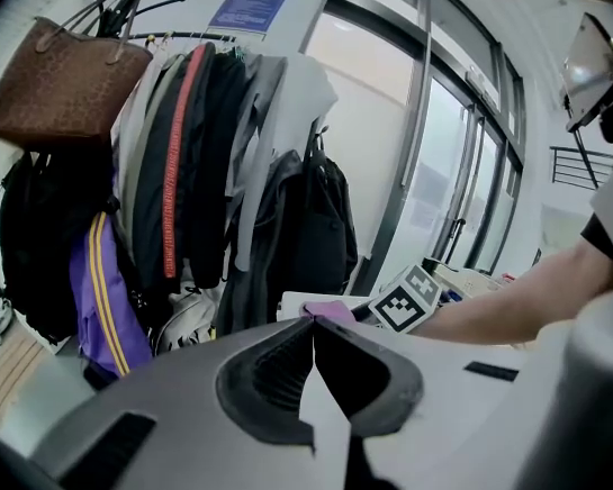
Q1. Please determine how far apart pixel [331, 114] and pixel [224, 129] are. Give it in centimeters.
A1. 88.2cm

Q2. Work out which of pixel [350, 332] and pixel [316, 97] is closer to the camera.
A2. pixel [350, 332]

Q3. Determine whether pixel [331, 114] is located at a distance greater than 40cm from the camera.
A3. yes

